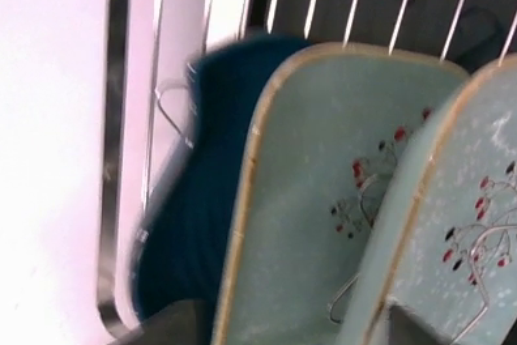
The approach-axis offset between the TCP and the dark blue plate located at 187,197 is 7.4 cm.
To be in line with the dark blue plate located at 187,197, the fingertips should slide 4.7 cm to the left.
